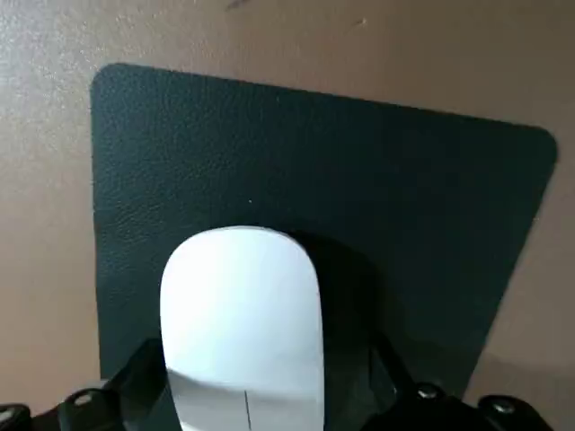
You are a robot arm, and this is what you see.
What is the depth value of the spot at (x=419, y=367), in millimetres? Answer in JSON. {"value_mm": 150}
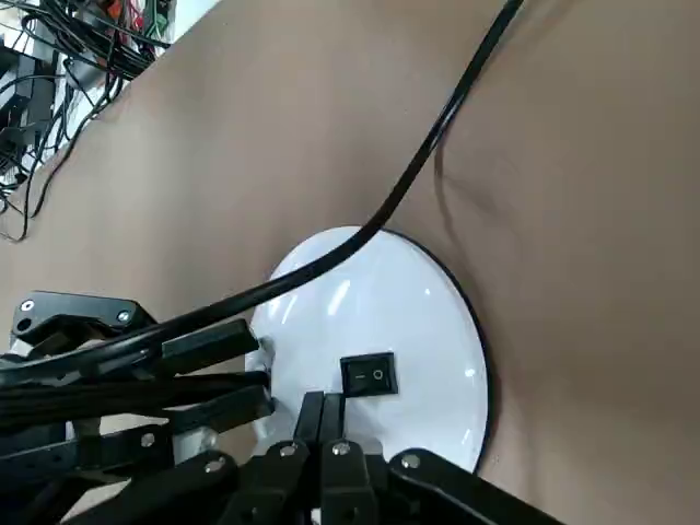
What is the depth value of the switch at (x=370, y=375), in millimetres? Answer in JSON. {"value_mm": 176}
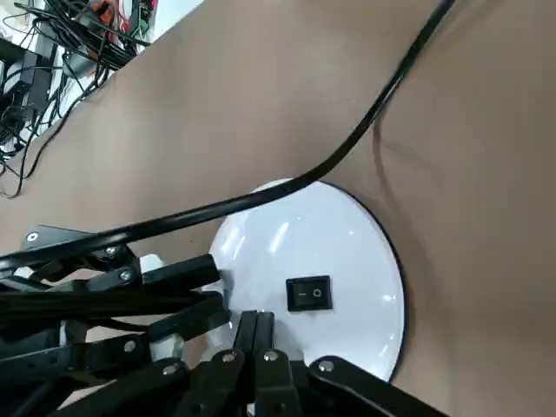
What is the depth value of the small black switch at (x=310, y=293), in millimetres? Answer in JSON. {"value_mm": 172}
